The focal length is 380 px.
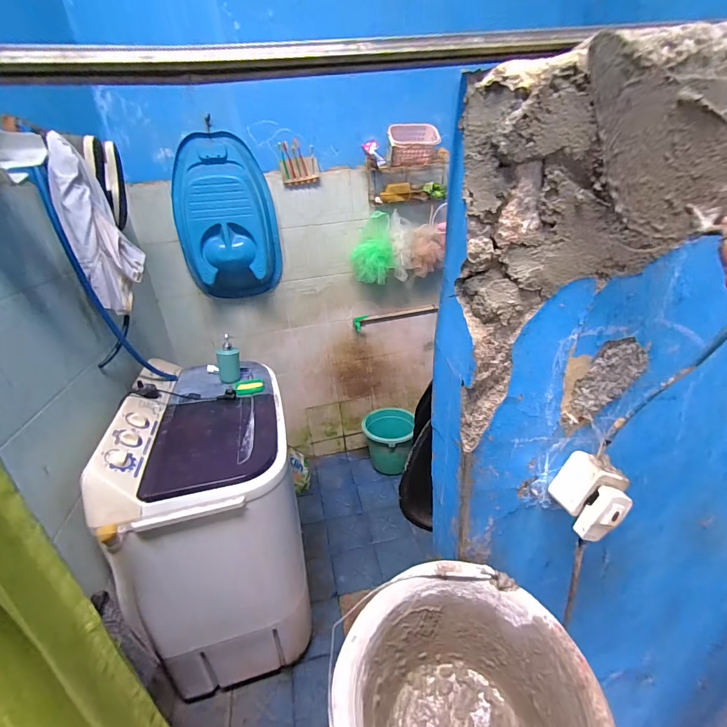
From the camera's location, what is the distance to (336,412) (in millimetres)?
2323

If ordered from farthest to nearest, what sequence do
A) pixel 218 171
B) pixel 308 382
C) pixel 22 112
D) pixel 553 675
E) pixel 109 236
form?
pixel 308 382 → pixel 218 171 → pixel 22 112 → pixel 109 236 → pixel 553 675

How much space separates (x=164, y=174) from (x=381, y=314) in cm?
123.6

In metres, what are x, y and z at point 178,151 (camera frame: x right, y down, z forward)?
(-0.775, -0.891, 1.574)

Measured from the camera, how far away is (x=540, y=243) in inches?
13.01

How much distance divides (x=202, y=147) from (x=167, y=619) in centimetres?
172.7

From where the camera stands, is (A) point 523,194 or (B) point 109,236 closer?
(A) point 523,194

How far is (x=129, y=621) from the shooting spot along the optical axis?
39.91 inches

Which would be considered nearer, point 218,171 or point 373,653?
point 373,653

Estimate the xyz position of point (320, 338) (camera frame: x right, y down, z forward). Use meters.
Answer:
(-0.238, -0.141, 2.084)

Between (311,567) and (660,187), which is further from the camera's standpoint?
(311,567)

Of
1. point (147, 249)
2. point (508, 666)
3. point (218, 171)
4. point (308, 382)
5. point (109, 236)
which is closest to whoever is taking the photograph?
point (508, 666)

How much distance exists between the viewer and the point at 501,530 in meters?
0.476

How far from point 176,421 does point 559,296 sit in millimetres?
1176

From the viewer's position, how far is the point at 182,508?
94.6 centimetres

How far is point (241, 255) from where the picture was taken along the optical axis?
1.670 metres

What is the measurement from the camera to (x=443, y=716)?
0.462 metres

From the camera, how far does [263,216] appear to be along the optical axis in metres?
1.679

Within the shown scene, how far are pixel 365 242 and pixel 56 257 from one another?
3.935ft

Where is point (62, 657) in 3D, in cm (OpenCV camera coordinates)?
(-36.4, 35.6, 45.4)

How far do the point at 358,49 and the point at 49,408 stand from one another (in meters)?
1.051

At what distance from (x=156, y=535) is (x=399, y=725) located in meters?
0.758

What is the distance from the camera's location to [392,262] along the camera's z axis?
1.886 m
